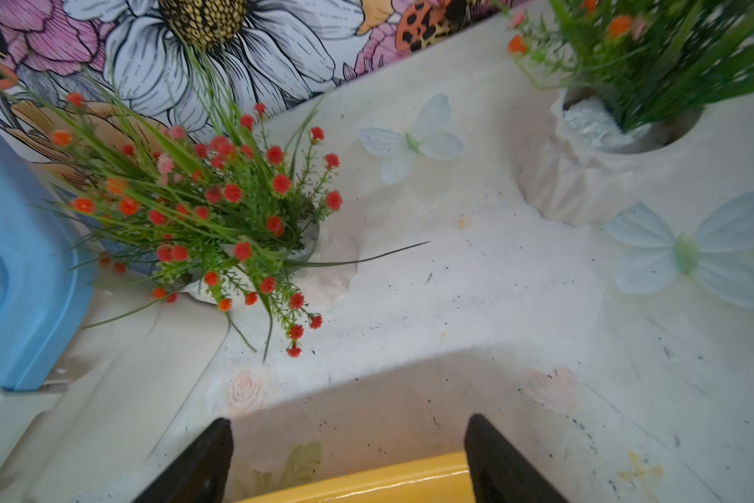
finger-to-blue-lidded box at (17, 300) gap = 0.219 m.
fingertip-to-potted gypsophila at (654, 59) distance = 0.236 m.
